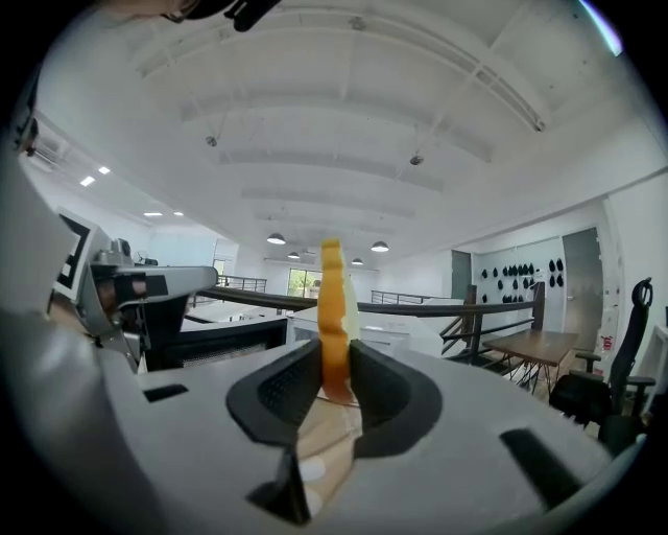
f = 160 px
**Question:** distance from camera to point x=207, y=193?
**Answer:** 3.96 m

**Question:** Not the pixel distance, the real one: how far is point x=475, y=192 from point x=207, y=193?
**Answer:** 7.13 m

**Question:** Tell me the distance between the camera and point x=346, y=211.
**Answer:** 4.90 m

**Question:** closer one? point x=379, y=330 / point x=363, y=298
**Answer:** point x=379, y=330

